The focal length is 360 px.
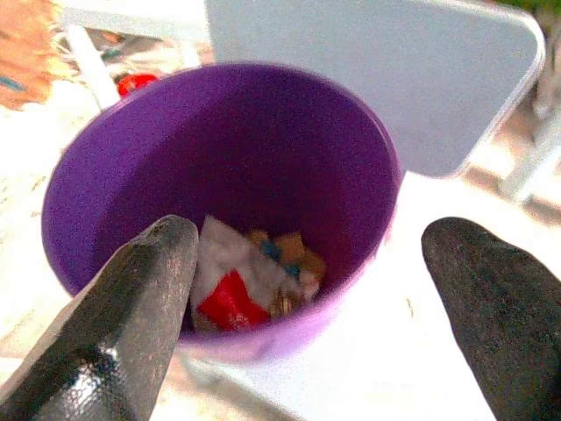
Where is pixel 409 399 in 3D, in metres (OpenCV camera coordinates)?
(0.264, 0.384, 0.708)

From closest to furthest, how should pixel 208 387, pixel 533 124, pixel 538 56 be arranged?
pixel 538 56 → pixel 208 387 → pixel 533 124

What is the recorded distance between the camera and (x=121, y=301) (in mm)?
61

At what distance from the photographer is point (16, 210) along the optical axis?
108.2 cm

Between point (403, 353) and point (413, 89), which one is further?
point (403, 353)

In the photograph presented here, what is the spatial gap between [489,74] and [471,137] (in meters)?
0.073

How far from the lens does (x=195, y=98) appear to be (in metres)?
0.372

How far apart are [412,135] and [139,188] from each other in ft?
1.053

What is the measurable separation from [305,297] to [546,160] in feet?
2.553

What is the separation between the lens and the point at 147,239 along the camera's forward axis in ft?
0.265

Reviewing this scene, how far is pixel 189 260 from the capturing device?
9.5 centimetres

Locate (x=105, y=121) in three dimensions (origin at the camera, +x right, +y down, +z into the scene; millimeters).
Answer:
(-159, -80, 328)

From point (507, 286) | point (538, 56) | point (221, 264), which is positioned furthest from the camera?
point (221, 264)

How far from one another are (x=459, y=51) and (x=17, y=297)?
109.2 centimetres

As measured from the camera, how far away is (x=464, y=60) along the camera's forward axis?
351 millimetres

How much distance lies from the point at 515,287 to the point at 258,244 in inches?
18.11

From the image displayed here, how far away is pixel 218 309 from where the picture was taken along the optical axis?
1.426 feet

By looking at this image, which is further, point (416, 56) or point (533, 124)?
point (533, 124)

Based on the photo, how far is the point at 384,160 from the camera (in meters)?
0.299

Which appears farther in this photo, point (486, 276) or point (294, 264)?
point (294, 264)

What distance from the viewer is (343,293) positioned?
21.6cm

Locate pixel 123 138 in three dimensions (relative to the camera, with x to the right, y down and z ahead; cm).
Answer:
(-15.1, -6.8, 34.7)

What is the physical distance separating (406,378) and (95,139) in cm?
72.4
